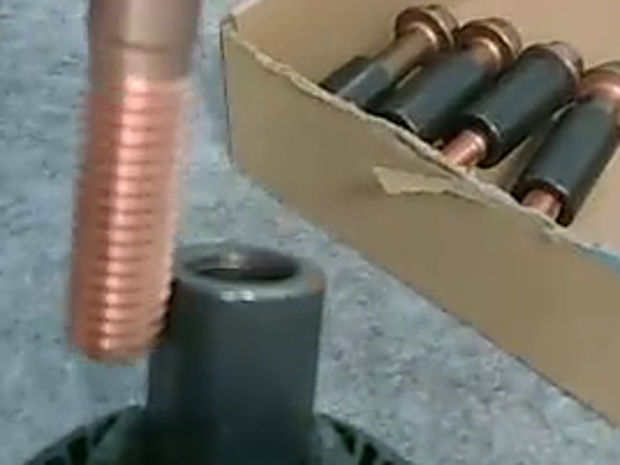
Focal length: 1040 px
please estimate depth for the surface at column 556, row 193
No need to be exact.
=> 271 millimetres
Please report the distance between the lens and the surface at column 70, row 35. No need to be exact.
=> 329 millimetres
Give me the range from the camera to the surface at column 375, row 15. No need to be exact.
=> 307 millimetres
